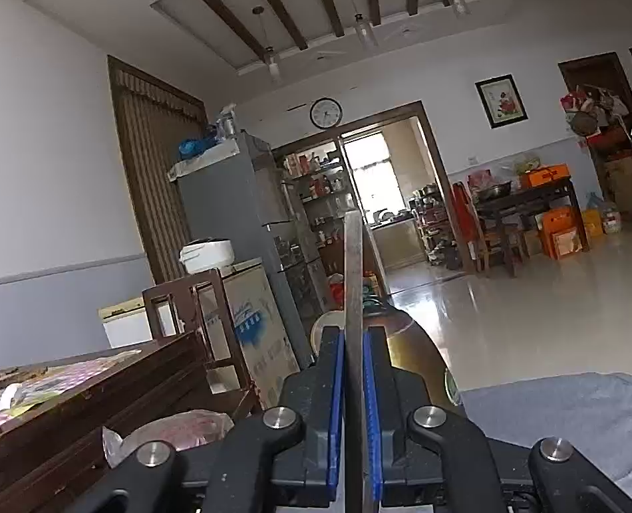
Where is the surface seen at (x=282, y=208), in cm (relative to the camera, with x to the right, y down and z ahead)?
(-28.8, -40.9, 348.3)

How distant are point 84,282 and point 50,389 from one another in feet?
4.67

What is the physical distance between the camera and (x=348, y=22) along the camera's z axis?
11.259ft

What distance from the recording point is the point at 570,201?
3.42m

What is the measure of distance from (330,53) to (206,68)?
1.36 meters

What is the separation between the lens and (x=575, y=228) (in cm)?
338.3

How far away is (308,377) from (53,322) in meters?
1.90

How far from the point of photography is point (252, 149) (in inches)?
118.04

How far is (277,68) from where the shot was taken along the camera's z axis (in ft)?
9.72

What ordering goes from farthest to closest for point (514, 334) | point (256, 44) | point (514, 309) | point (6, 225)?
point (256, 44) → point (514, 309) → point (514, 334) → point (6, 225)

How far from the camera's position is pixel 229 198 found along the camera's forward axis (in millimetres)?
2916

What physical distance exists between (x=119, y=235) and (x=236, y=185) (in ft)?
3.19

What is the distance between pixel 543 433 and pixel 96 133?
2.61 meters

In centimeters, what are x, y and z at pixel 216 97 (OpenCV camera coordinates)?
(-110.2, -170.3, 411.6)

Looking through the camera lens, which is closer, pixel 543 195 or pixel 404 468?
pixel 404 468

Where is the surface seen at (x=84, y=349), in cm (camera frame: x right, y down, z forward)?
(-110.3, 45.7, 169.6)

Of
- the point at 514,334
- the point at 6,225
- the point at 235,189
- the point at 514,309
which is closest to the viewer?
the point at 6,225

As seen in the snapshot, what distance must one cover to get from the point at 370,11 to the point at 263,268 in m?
2.58

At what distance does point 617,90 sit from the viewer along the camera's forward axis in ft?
12.05

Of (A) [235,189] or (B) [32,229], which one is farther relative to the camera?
(A) [235,189]

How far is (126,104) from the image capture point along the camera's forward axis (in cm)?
258.2

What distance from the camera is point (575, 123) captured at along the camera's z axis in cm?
384.3

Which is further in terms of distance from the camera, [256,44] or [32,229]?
[256,44]
